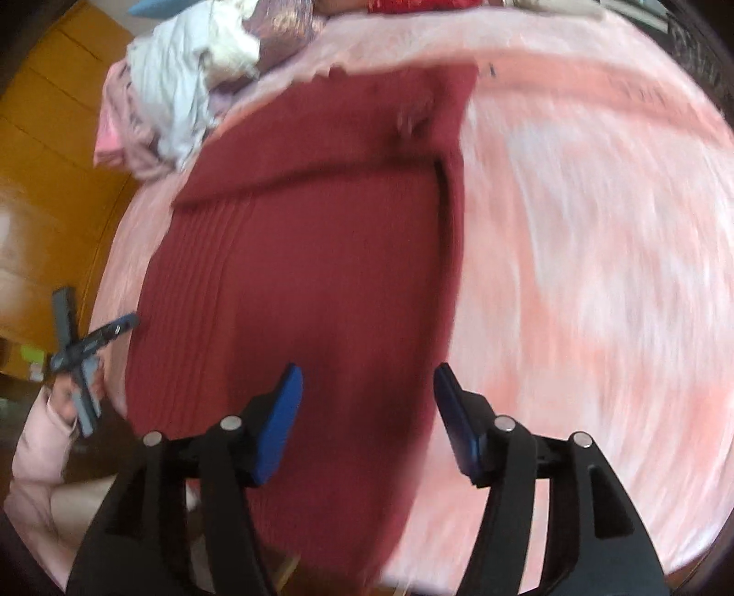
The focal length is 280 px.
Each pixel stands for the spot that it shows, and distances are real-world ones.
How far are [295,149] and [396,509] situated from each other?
38.8 centimetres

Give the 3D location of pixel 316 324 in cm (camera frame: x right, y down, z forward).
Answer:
(-4.3, 1.9, 23.3)

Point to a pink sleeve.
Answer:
(36, 458)

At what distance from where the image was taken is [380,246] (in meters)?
0.226

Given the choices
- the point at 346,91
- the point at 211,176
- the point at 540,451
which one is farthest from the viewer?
the point at 211,176

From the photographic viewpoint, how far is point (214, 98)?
1.555ft

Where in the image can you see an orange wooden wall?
[50,137]

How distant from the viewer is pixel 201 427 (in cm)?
25.5

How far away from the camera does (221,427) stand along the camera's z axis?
0.071 metres

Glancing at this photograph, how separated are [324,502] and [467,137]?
0.352 meters

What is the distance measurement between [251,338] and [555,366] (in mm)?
263

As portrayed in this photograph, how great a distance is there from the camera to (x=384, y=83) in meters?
0.283

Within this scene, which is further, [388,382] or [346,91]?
[346,91]

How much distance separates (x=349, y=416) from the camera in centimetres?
19.8

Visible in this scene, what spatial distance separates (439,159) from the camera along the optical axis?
0.732 ft

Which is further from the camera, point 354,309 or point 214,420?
point 214,420

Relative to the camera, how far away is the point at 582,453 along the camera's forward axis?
5.5 centimetres

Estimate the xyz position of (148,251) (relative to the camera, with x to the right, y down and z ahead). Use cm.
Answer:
(-45.5, -10.3, 44.9)

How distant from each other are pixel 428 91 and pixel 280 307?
289mm
